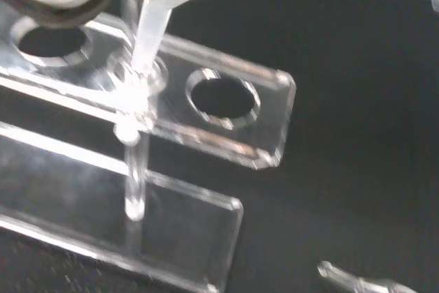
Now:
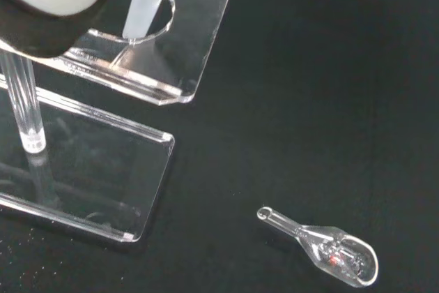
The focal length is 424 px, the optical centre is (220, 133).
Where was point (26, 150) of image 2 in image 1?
[129, 217]
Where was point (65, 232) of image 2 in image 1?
[160, 285]
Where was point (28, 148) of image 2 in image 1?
[131, 215]
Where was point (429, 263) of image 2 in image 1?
out of view
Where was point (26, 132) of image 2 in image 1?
[132, 202]
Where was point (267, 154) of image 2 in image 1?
[322, 219]
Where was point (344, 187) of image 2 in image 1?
[394, 248]
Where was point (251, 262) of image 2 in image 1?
out of view
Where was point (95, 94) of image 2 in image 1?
[176, 171]
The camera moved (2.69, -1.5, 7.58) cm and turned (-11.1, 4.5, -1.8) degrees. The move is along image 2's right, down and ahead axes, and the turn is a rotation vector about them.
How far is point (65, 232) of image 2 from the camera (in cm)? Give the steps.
In image 1: (160, 285)
Lens distortion: small
Corrected for the turn = (160, 285) rotated by (11.1, -4.5, 1.8) degrees = (126, 196)
Disparity in x = 126 - 65 = 61 px
Pixels from centre = 126 - 220 = -94 px
Depth = (focal length × move right - pixels from centre × move ahead) / disparity = (424 × 2.69 - (-94) × 7.58) / 61 = (1140.56 - (-712.52)) / 61 = 1853.08 / 61 = 30.4 cm
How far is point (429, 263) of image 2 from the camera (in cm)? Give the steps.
In image 1: out of view, so can't triangulate
Depth by eye ≈ 37.9 cm
